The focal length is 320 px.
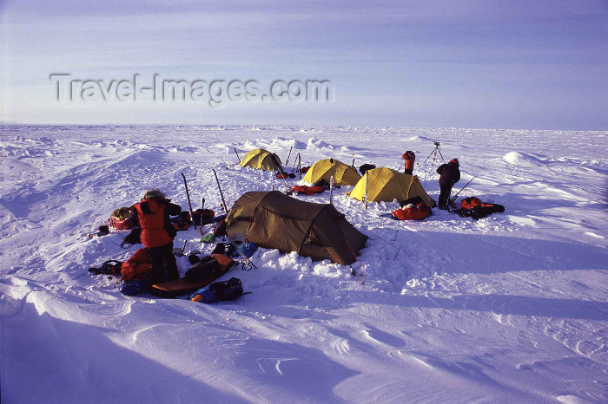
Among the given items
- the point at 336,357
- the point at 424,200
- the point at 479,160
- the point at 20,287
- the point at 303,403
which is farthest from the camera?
the point at 479,160

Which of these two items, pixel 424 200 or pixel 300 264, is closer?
pixel 300 264

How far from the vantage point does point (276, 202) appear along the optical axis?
6551mm

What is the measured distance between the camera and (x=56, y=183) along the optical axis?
12.5 meters

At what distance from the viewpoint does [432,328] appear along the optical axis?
13.9 ft

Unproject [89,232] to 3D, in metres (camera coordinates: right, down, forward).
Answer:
(-5.11, 0.73, 7.70)

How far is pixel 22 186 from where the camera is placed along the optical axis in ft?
37.7

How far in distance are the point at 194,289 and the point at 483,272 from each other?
5001 mm

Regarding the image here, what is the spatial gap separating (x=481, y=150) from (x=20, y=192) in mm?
31960

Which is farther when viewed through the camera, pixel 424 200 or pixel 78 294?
pixel 424 200

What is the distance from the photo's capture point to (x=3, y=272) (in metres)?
5.50

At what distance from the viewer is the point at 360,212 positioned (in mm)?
9062

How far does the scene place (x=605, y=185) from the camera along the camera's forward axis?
43.2ft

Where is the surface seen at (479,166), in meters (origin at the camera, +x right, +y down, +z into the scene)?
(9.59, -1.93, 17.72)

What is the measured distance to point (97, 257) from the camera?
6188 mm

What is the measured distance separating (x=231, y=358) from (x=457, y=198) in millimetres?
9728

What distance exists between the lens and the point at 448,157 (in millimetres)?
23203

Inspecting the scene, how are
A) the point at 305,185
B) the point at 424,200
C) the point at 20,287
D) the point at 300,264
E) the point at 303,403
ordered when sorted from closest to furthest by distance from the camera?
the point at 303,403
the point at 20,287
the point at 300,264
the point at 424,200
the point at 305,185

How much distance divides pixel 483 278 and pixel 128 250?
6780mm

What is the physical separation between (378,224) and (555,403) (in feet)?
17.4

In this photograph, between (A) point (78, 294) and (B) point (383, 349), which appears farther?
(A) point (78, 294)

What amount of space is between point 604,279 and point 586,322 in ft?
5.93

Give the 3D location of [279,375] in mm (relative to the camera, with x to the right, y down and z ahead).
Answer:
(-226, 1589, 2951)
